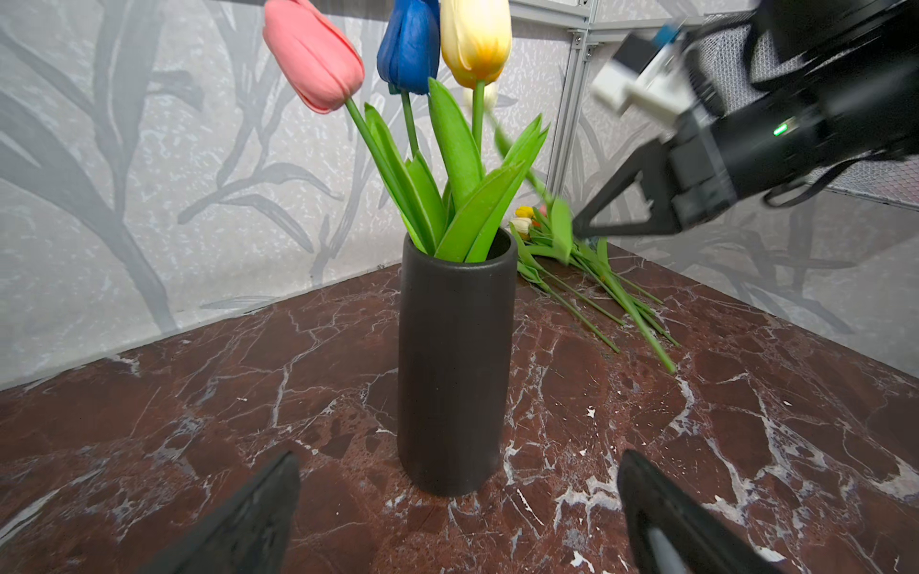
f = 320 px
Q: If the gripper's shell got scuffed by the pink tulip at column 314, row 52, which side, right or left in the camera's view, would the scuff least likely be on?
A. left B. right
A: B
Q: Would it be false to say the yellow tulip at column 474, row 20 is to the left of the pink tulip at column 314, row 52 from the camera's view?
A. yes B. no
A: A
